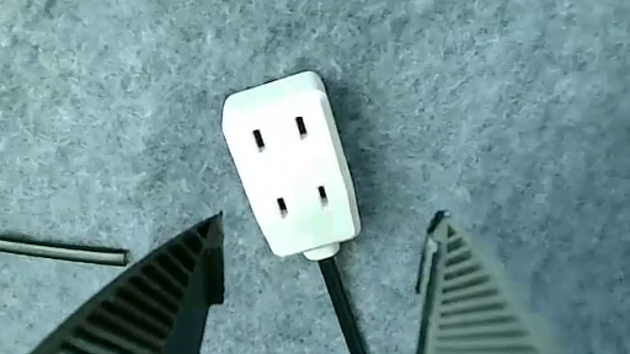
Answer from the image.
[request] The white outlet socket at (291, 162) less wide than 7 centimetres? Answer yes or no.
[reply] Yes.
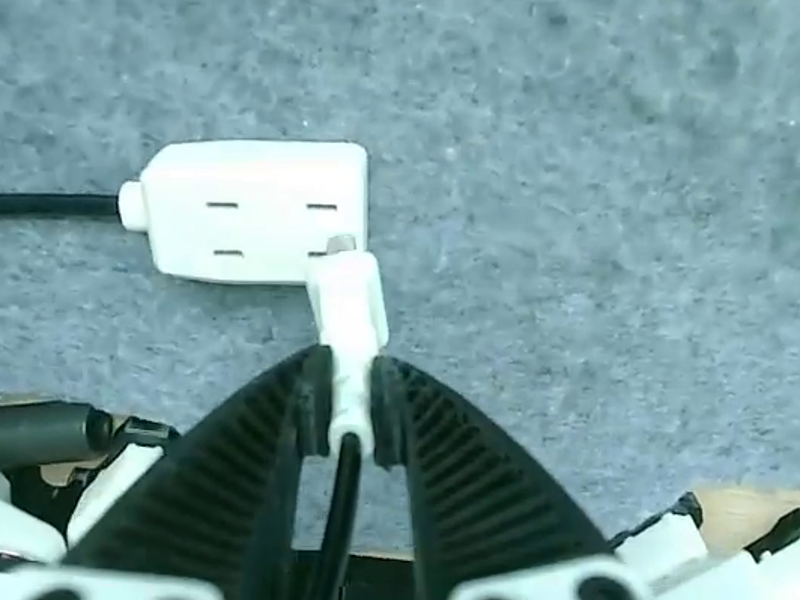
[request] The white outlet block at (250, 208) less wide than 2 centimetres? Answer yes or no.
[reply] No.
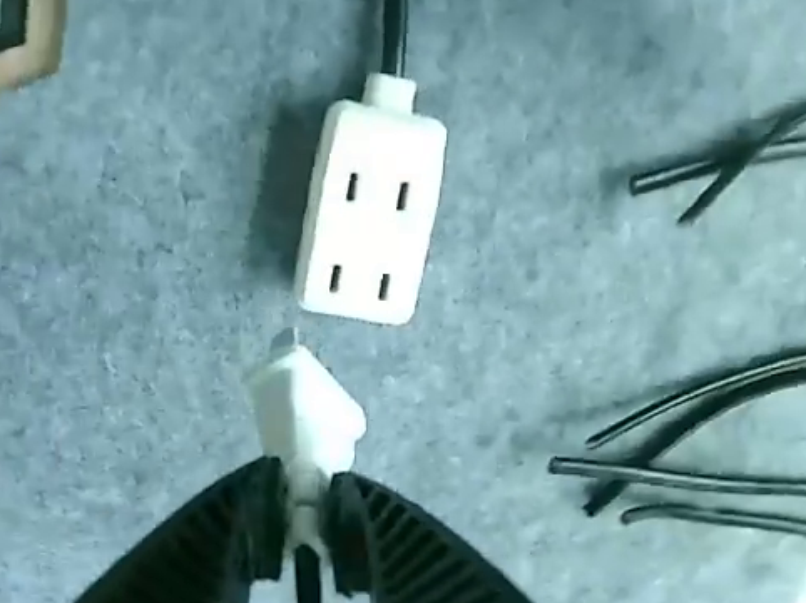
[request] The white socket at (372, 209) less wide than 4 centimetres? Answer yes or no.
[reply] Yes.
